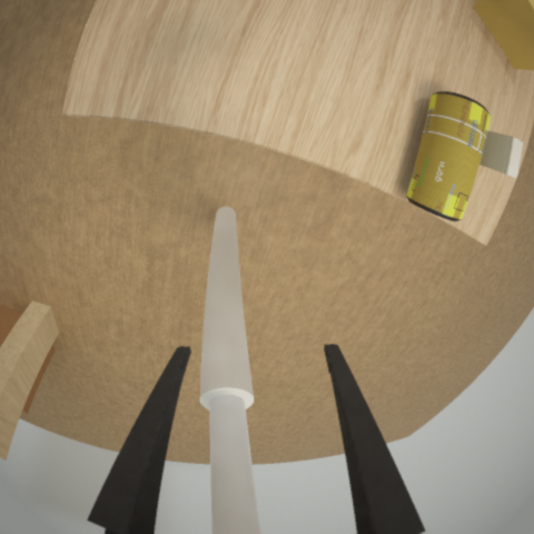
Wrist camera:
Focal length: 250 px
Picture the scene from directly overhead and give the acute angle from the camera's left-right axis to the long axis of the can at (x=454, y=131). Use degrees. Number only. 81
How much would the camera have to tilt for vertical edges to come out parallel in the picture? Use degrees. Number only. 58
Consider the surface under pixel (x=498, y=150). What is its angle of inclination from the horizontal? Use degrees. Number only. 90
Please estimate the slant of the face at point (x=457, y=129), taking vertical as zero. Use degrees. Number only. 46
